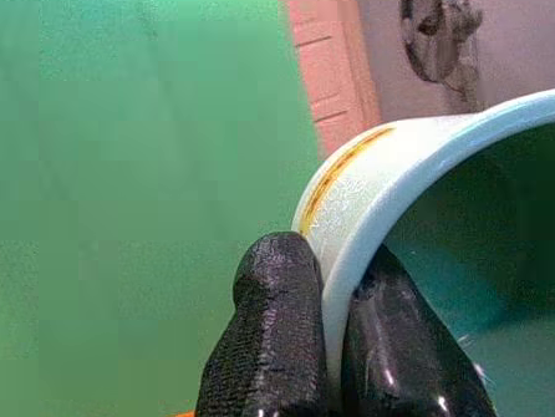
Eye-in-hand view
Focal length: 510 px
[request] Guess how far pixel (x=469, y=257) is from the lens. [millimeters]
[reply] 143 millimeters
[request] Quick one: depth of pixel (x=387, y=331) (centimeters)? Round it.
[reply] 6 centimeters
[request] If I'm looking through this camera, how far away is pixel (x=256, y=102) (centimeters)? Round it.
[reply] 34 centimeters
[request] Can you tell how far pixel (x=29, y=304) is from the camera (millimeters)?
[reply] 320 millimeters
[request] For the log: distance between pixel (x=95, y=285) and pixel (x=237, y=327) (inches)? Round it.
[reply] 11 inches
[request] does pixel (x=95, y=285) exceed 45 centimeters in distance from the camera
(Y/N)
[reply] N
